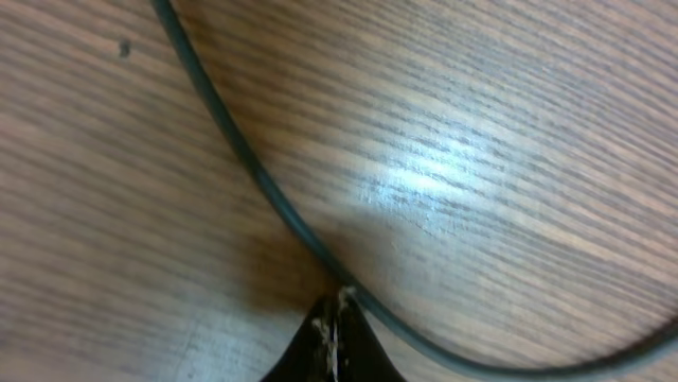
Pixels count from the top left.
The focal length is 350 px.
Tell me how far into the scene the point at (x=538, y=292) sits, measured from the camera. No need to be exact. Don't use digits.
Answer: Ten centimetres.
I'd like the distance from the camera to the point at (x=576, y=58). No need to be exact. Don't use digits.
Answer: Nine centimetres.
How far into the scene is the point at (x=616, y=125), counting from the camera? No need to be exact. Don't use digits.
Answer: Ten centimetres.
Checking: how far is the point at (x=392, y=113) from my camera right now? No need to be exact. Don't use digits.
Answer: Nine centimetres.
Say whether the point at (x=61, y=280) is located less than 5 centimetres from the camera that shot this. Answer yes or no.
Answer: No.
